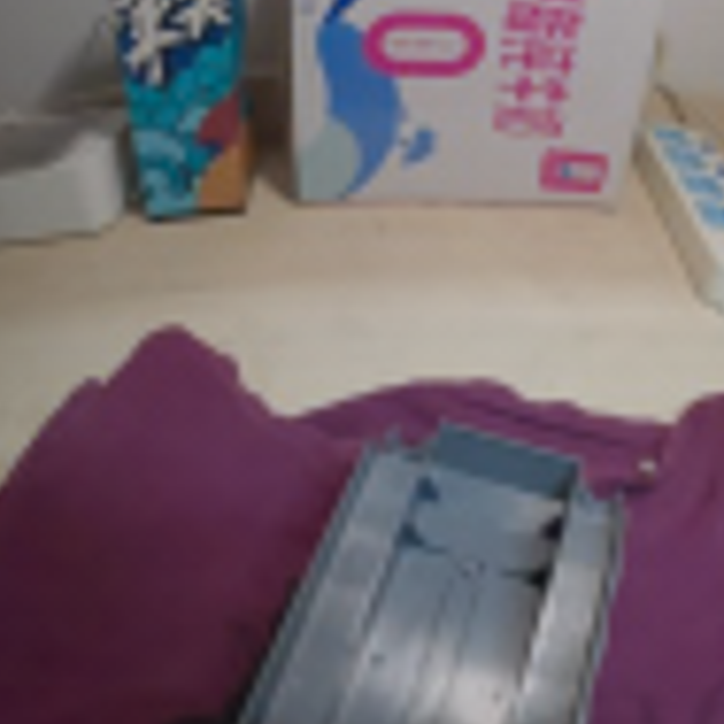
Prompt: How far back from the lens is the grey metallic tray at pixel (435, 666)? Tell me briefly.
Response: I'd say 0.202m.

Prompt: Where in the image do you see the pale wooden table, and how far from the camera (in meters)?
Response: (381, 273), 0.390m

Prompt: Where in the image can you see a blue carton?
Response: (181, 42)

